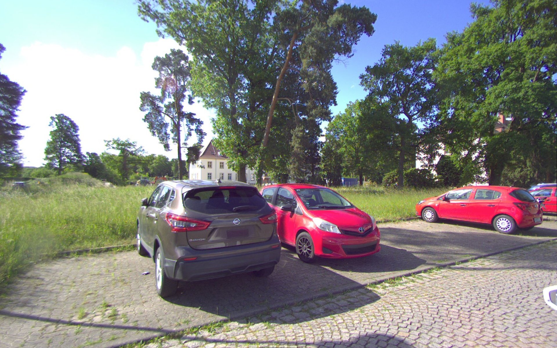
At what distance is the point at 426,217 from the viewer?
11.5m

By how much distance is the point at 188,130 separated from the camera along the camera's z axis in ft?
152

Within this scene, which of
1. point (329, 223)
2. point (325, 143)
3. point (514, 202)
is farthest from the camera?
point (325, 143)

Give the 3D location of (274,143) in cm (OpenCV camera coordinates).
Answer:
(-64, -334, 3084)

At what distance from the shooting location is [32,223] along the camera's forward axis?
6.67m

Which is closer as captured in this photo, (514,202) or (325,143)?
(514,202)

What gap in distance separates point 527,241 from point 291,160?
793 inches

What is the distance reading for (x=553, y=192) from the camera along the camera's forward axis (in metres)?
14.1

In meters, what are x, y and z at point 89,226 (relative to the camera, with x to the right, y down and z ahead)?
(-4.71, 1.20, 7.06)

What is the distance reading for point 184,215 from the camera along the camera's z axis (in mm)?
3607

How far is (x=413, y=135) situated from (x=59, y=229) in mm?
32998

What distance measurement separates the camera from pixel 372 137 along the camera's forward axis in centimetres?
3834

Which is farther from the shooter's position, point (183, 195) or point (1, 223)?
point (1, 223)

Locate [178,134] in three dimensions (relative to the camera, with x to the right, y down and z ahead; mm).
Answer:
(-15745, -6094, 44166)

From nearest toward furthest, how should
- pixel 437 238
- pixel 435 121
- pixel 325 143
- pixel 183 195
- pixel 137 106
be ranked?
pixel 183 195 → pixel 437 238 → pixel 435 121 → pixel 137 106 → pixel 325 143

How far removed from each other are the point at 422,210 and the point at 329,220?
7.86 meters

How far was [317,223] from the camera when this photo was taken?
18.0ft

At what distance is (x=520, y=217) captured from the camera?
352 inches

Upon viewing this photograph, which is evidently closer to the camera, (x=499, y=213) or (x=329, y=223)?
(x=329, y=223)

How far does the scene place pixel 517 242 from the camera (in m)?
7.43

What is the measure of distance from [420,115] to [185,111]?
34770mm

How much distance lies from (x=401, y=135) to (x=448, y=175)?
26.9 metres

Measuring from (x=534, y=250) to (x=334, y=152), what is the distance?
166 feet
